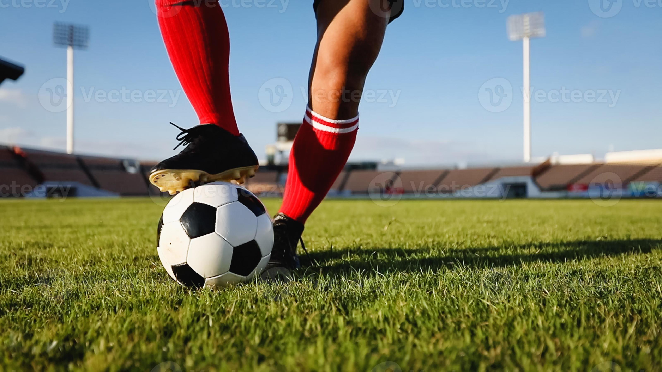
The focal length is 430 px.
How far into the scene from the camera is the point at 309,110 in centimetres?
189

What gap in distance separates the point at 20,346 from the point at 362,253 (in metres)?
1.66

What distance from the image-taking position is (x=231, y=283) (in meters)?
1.59

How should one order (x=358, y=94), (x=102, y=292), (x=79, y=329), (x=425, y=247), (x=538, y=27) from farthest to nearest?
(x=538, y=27) > (x=425, y=247) > (x=358, y=94) > (x=102, y=292) > (x=79, y=329)

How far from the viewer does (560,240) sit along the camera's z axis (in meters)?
3.11

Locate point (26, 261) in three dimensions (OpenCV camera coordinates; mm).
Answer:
(-1613, 400, 2256)

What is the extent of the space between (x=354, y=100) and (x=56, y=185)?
114ft

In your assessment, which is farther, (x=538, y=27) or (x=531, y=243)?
(x=538, y=27)

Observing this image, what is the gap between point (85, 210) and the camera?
9852 millimetres

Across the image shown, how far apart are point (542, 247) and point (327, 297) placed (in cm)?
190

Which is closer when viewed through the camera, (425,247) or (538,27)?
(425,247)

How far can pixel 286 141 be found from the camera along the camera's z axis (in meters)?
34.9

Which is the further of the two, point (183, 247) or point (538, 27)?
point (538, 27)

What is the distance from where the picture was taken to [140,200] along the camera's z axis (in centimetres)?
2191

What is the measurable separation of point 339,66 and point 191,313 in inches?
42.7

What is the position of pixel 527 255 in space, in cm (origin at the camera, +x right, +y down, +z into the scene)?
(106, 37, 229)

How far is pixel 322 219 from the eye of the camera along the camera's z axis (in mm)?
6105

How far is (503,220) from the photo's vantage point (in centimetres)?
552

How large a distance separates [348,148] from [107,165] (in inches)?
1591

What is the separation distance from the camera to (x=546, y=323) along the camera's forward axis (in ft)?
3.51

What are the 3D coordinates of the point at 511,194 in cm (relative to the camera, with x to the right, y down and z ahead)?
(1386, 69, 3272)

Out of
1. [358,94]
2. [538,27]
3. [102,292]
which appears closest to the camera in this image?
[102,292]

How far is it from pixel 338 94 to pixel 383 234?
2091 mm
